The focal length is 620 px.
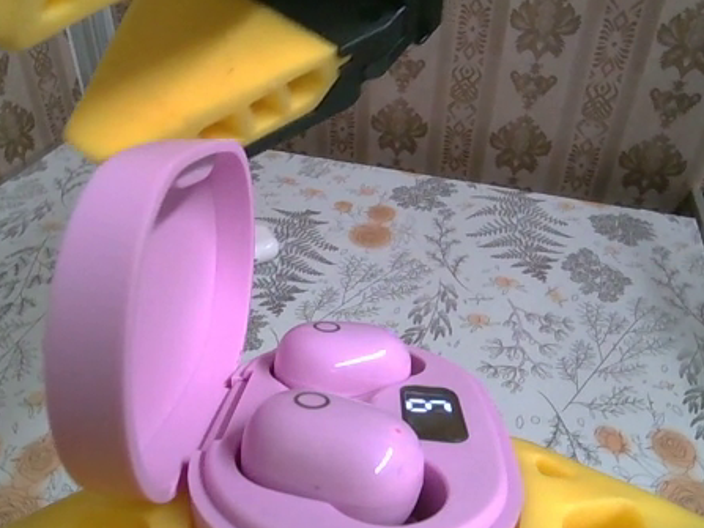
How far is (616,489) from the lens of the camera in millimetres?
72

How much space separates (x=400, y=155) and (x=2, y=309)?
1.510 ft

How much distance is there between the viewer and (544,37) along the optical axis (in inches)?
24.41

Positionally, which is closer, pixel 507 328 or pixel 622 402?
pixel 622 402

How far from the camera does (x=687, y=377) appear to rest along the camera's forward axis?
17.60 inches

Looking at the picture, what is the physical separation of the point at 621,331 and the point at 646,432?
9.9cm

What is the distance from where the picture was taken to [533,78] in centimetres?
64.7

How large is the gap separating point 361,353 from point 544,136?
0.65 m

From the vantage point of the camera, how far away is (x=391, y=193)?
0.65 meters

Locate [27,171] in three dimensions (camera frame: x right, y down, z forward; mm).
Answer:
(-357, -102, 662)

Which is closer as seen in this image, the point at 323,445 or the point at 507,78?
the point at 323,445

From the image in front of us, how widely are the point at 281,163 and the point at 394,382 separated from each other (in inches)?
24.47

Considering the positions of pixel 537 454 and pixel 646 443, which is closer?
pixel 537 454

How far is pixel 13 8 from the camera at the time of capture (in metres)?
0.09

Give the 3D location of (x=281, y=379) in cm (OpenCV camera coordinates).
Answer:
(-1.0, 1.7, 9.0)

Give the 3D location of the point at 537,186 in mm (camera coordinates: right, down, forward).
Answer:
(216, -90, 717)

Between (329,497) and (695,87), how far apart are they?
2.214ft

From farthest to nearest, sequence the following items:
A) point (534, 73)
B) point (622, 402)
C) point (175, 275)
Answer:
point (534, 73), point (622, 402), point (175, 275)

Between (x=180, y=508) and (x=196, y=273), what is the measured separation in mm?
36

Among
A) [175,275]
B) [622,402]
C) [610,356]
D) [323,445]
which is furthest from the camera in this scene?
[610,356]

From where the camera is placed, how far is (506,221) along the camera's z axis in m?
0.61

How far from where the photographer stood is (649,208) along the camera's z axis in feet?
2.27

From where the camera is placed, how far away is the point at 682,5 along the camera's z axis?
57.1cm
